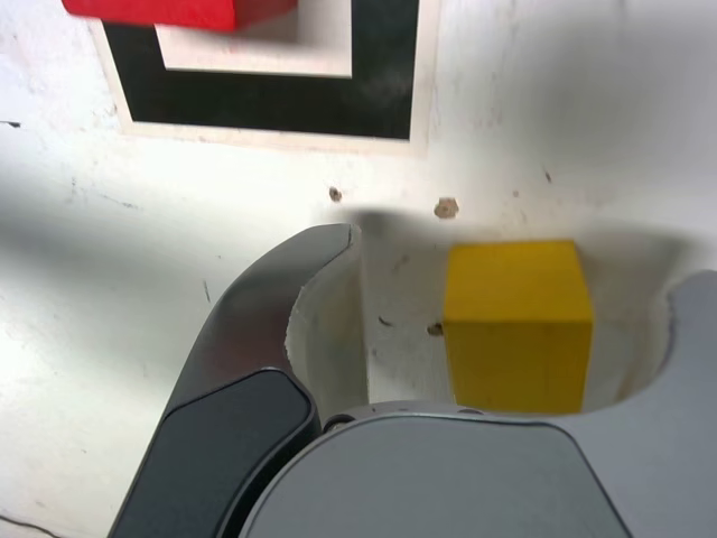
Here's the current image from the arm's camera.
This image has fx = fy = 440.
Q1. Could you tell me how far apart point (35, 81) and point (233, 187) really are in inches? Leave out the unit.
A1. 3.0

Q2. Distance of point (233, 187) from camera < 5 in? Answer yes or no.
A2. no

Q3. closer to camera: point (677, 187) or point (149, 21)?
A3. point (149, 21)

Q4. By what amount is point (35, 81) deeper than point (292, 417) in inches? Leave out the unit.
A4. 3.4

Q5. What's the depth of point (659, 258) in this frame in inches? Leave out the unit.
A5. 5.6

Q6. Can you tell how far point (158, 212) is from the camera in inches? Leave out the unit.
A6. 6.9

